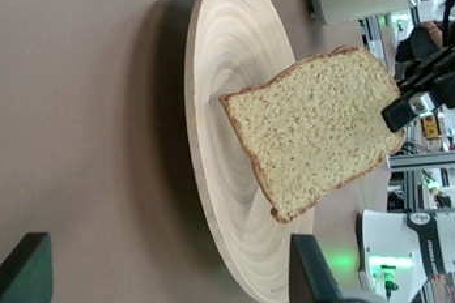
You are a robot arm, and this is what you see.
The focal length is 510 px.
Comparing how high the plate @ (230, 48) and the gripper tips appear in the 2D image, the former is higher.
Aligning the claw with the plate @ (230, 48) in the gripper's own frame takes 0.037 m right and 0.064 m up.
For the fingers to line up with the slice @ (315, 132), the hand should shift 0.113 m right.
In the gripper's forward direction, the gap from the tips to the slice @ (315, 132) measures 0.296 m.
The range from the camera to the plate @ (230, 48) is 0.481 m.
